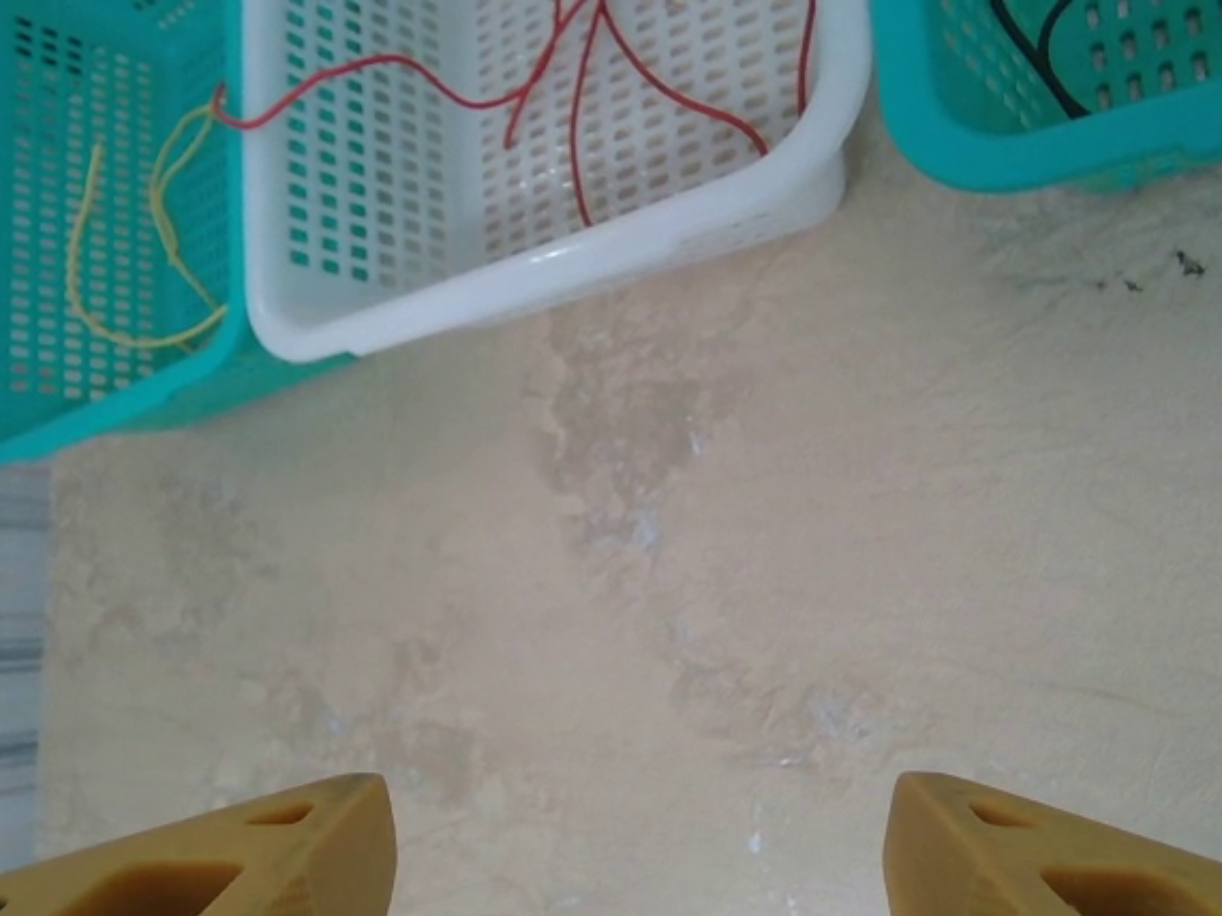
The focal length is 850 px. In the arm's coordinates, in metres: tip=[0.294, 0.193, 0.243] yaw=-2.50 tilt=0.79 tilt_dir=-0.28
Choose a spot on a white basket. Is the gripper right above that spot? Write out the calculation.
White basket: pixel (394, 223)
Spot straight below the gripper: (994, 684)
Offset right in the image: about -0.247 m
Offset up in the image: about 0.207 m
Image right, in the arm's axes = (cos(yaw), sin(yaw)) = (cos(-2.50), sin(-2.50)) = (-0.801, -0.598)
Image up, in the arm's axes = (-sin(yaw), cos(yaw)) = (0.598, -0.801)
Move = offset right * image right + offset up * image up = -0.247 * (-0.801, -0.598) + 0.207 * (0.598, -0.801) = (0.322, -0.018) m
Goal = tip + move = (0.294, 0.193) + (0.322, -0.018) = (0.616, 0.175) m
Distance to move = sqrt(0.322^2 + (-0.018)^2) = 0.323 m
Lined up (within 0.02 m)? 0.323 >= 0.02, so no
